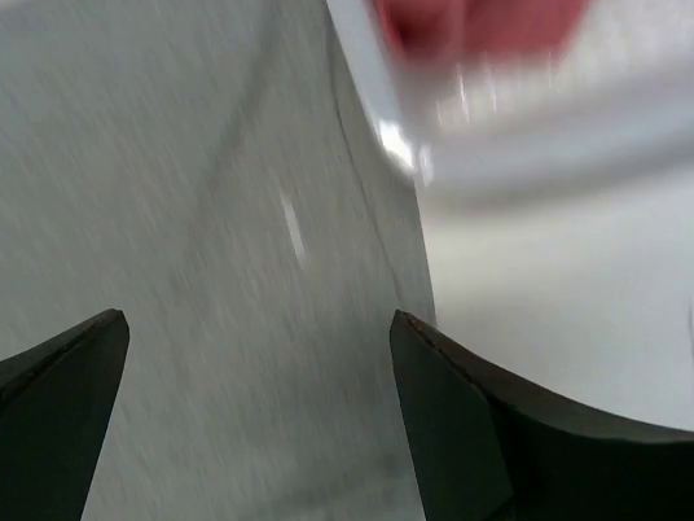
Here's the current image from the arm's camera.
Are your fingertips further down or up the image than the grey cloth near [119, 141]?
Down.
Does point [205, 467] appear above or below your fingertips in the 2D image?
Below.
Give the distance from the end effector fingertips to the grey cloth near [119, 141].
235 mm.
